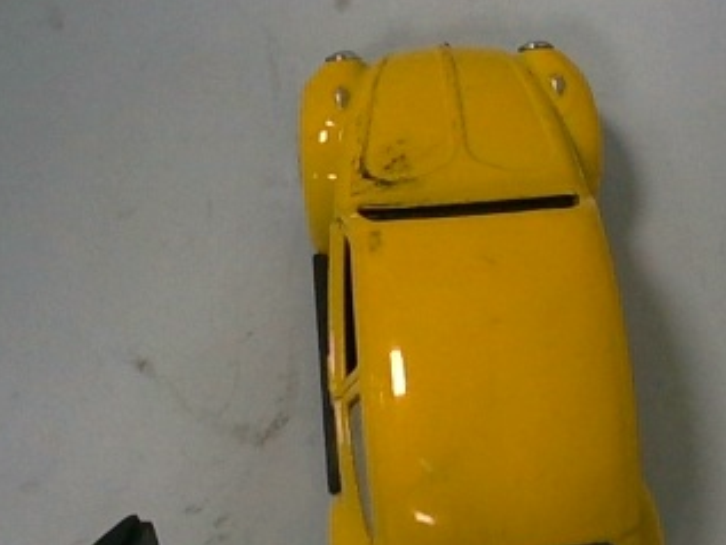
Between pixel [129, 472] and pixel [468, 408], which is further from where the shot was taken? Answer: Pixel [129, 472]
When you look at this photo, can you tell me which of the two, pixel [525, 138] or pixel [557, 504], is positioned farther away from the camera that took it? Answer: Pixel [525, 138]
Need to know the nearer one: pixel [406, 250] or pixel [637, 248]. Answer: Pixel [406, 250]
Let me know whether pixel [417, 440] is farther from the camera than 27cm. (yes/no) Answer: No
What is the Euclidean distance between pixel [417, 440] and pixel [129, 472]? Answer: 6cm
